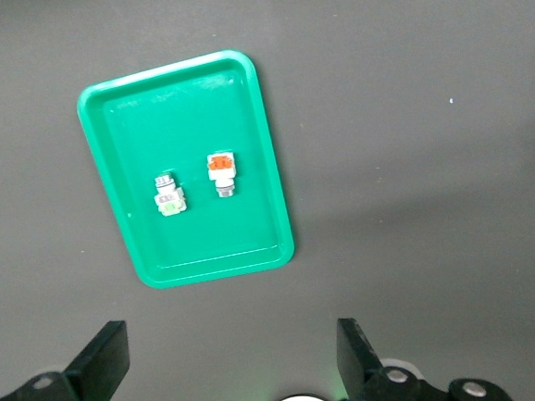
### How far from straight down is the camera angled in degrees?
17°.

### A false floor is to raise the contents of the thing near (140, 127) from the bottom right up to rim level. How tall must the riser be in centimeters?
2.9cm.

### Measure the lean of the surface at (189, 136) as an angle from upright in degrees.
90°.

